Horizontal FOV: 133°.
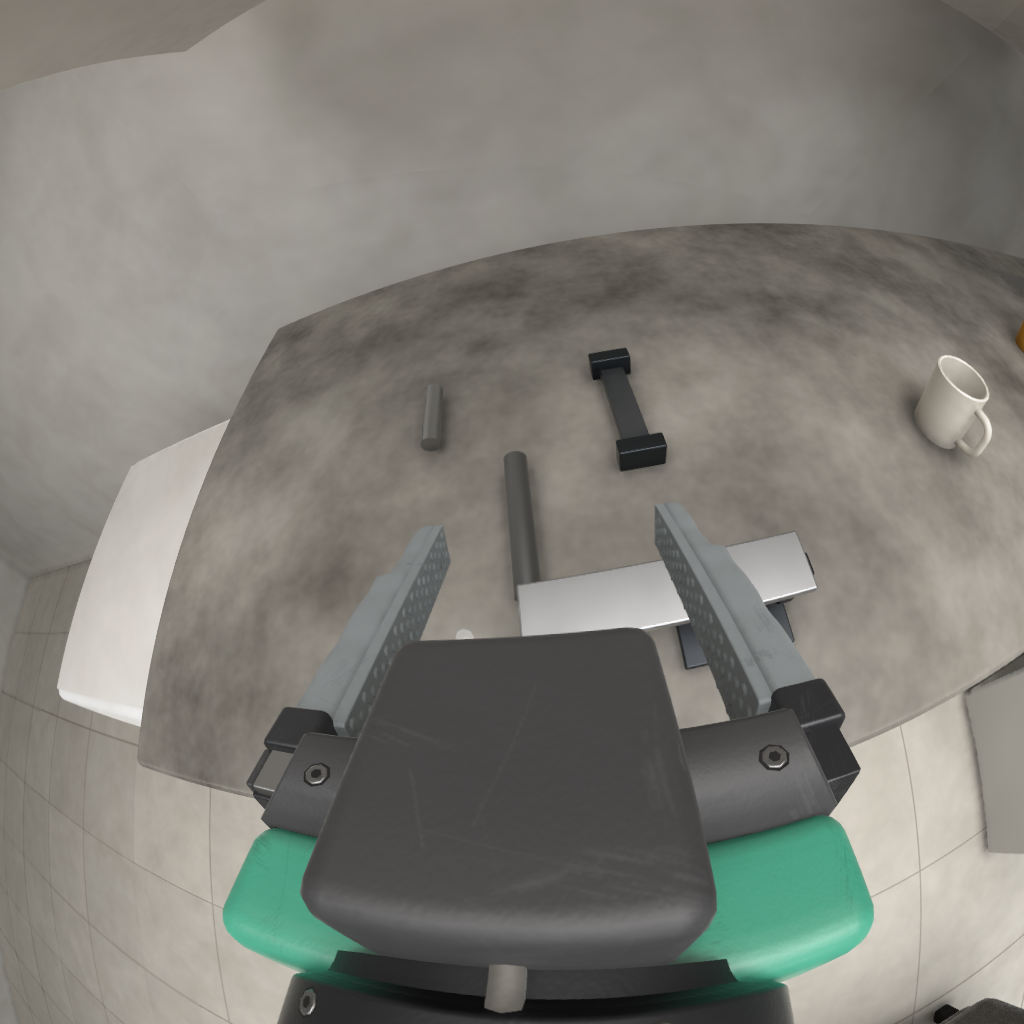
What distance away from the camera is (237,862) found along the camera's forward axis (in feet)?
3.305

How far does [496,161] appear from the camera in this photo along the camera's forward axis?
824mm

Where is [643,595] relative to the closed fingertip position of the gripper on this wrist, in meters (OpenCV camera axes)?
(0.076, 0.049, 0.124)

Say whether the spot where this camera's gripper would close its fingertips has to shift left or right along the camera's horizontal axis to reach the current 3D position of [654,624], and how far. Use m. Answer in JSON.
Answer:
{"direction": "right", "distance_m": 0.081}

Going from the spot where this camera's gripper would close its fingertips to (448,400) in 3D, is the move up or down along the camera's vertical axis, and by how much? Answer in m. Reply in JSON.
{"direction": "up", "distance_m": 0.157}

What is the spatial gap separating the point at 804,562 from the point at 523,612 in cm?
21.2

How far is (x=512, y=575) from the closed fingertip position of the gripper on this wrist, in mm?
229

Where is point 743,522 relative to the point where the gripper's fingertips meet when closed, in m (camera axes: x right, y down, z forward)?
(0.207, 0.001, 0.213)

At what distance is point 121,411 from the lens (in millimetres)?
1265

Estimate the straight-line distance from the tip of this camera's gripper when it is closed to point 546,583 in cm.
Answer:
15.2

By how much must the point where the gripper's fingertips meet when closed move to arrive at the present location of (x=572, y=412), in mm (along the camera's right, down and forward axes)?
(57, -126, 338)

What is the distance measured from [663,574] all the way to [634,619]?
0.129ft

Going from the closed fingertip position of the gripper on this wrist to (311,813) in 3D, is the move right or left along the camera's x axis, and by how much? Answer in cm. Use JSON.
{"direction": "left", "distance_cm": 4.3}

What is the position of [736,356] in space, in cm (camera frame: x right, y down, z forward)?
(29.6, -20.5, 50.3)

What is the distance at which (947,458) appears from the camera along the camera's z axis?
1.138ft

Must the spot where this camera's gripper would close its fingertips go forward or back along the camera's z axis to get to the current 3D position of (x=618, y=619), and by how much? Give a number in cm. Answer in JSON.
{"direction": "forward", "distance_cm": 11.9}

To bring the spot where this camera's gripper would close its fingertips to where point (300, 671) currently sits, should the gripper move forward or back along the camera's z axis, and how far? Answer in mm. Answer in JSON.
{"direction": "forward", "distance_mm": 230}

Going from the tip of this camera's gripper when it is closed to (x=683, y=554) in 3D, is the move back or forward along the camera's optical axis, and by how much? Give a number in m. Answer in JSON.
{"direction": "back", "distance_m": 0.045}

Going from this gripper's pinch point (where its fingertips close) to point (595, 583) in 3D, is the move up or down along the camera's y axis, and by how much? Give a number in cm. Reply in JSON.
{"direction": "down", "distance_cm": 4.2}

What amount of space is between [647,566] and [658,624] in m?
0.044
